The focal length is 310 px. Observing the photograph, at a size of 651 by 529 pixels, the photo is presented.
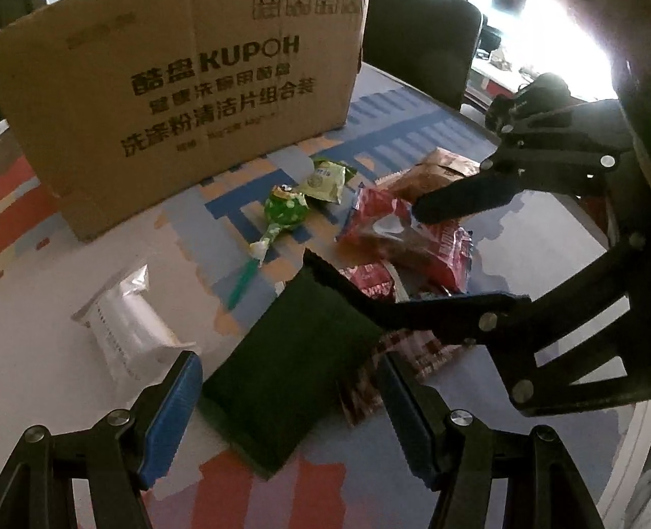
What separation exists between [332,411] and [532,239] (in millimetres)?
202

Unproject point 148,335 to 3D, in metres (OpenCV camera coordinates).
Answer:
(-0.074, 0.030, 0.116)

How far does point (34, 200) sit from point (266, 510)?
0.958 feet

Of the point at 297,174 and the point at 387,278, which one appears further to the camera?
the point at 297,174

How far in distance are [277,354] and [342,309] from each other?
0.03 metres

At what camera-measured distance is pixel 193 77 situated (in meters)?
0.14

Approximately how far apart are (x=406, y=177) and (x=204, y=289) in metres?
0.14

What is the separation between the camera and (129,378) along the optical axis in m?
0.11

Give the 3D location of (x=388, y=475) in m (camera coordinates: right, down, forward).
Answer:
(0.031, 0.094, 0.117)

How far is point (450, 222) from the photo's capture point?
7.06 inches

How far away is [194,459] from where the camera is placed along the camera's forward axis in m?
0.11

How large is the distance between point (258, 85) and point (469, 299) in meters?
0.17

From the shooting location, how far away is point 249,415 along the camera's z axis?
0.390 feet

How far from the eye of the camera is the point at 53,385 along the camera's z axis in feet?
0.37

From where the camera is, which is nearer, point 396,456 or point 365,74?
point 396,456

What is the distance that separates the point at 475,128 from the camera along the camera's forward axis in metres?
0.30

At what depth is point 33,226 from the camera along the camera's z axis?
0.17 metres

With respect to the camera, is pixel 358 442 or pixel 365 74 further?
pixel 365 74

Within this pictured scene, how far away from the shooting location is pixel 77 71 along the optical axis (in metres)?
0.09

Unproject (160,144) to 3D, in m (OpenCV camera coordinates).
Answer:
(-0.093, -0.071, 0.154)

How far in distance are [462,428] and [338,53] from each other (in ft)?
0.73

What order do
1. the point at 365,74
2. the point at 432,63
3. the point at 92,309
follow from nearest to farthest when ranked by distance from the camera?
the point at 92,309 < the point at 365,74 < the point at 432,63

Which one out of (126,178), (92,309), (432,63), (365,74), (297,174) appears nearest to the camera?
(92,309)
